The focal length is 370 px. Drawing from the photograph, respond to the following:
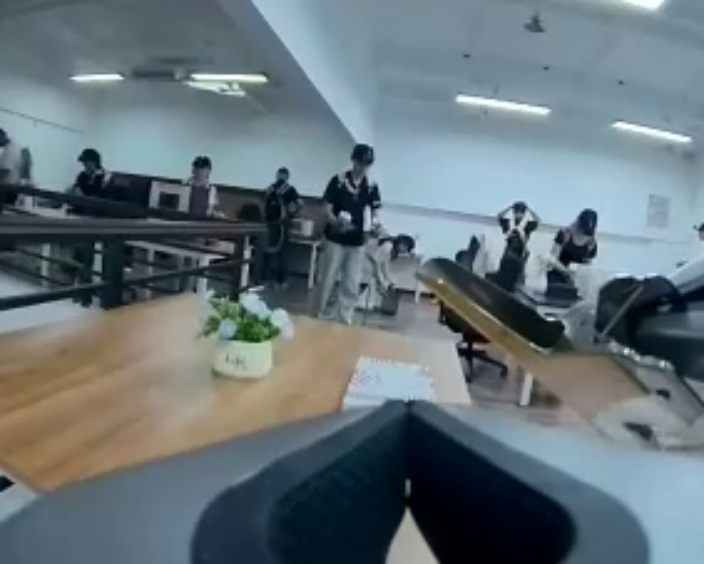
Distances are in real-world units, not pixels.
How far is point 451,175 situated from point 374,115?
1.315 meters

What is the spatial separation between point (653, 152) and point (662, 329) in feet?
19.605

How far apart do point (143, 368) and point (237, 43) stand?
4634 millimetres

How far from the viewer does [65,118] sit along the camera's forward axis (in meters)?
4.753

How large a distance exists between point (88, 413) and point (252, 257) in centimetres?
193.0

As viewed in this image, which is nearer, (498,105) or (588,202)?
(498,105)

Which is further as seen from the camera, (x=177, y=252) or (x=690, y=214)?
(x=690, y=214)

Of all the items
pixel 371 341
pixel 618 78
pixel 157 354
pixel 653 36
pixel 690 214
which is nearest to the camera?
pixel 157 354

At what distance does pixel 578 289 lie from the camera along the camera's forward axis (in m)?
2.232

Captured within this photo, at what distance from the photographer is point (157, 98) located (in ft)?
16.551

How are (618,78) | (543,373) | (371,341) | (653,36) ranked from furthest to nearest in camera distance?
(618,78) > (653,36) > (371,341) > (543,373)

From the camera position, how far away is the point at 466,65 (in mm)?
3764

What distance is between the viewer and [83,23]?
144.09 inches

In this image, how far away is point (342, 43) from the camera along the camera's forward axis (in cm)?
288.4

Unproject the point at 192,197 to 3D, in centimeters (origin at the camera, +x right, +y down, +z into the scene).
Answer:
(-129.9, -65.2, 290.6)

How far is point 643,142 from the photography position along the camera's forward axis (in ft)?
13.495

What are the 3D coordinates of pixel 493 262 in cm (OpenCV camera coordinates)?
(94.1, -11.7, 239.1)

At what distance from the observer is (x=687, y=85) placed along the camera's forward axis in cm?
286.2

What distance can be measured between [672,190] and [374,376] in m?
5.781

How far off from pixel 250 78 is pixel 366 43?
1.514 meters

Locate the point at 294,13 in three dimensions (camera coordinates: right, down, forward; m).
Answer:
(-0.383, -1.587, 1.894)

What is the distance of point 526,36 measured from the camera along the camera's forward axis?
290.6 cm

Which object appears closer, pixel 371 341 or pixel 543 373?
pixel 543 373
